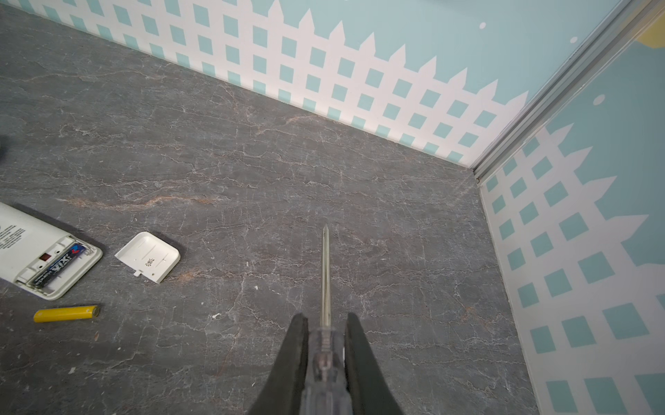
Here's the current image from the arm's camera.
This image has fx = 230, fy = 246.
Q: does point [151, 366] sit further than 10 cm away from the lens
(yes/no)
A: yes
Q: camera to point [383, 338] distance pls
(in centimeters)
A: Its depth is about 27.1 cm.
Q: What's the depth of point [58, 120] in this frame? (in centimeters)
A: Point [58, 120] sits about 34.3 cm away.
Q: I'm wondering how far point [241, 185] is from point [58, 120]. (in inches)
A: My estimate is 11.1 in.
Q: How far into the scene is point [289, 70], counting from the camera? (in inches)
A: 19.5 in or so.
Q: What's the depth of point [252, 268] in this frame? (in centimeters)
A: 28.4 cm.
